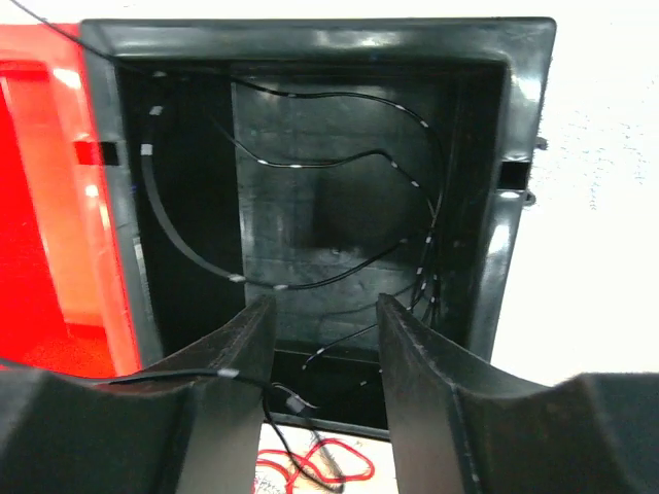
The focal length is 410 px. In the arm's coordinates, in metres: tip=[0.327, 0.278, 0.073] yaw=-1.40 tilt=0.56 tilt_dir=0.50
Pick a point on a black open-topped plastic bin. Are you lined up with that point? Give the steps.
Black open-topped plastic bin: at (289, 225)
Spot straight below the gripper: (349, 254)
Error right in the picture ≈ -0.029 m
Error up in the picture ≈ 0.013 m
Picture right, in the arm's axes = (cos(yaw), sin(yaw)) = (cos(-1.40), sin(-1.40)) = (0.170, -0.985)
Picture up, in the arm's axes = (-sin(yaw), cos(yaw)) = (0.985, 0.170)
Move = error right × picture right + error up × picture up = -0.029 × (0.170, -0.985) + 0.013 × (0.985, 0.170) = (0.008, 0.031) m
Target = tip + move = (0.327, 0.278) + (0.008, 0.031) = (0.335, 0.309) m
Length of the move = √(0.008² + 0.031²) = 0.032 m
Lined up (within 0.02 m)? 0.032 ≥ 0.02, so no
